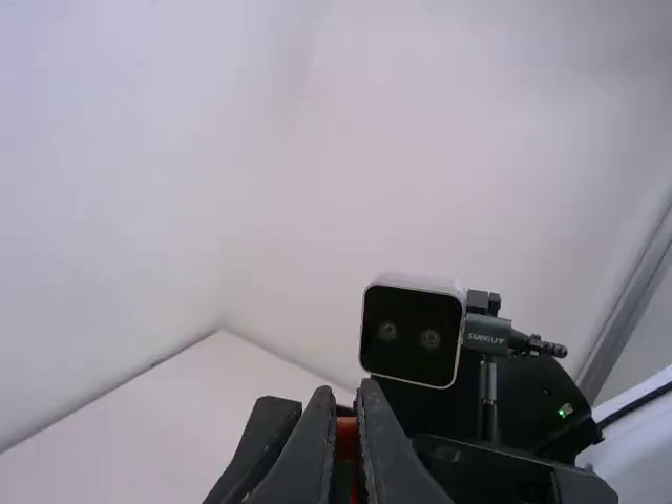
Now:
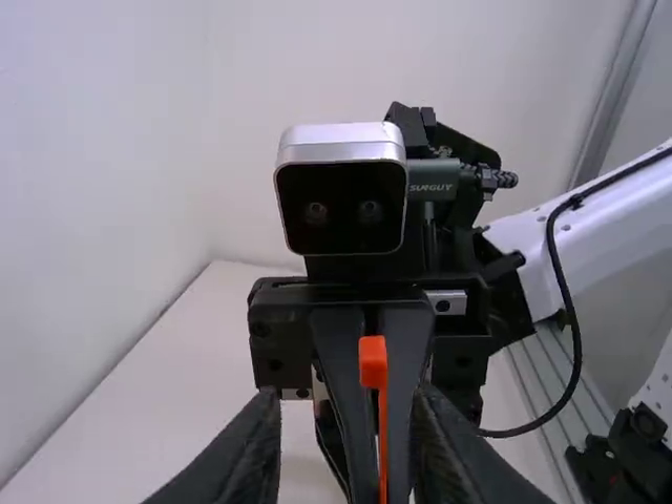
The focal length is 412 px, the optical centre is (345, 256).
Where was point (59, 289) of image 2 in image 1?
[77, 305]
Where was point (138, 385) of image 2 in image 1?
[105, 430]
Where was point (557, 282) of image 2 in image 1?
moved
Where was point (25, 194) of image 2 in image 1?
[90, 210]
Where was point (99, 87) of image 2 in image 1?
[187, 145]
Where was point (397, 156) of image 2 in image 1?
moved
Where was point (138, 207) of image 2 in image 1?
[176, 255]
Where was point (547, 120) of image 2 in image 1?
[578, 284]
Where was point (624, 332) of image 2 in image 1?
out of view
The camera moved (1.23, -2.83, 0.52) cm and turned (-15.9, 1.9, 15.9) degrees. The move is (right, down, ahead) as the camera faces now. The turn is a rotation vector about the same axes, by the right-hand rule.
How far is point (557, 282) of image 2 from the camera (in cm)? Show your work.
In image 1: it moved, so can't triangulate
Depth ≈ 26.2 cm
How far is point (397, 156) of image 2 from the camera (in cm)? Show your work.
In image 1: it moved, so can't triangulate
Depth ≈ 12.5 cm
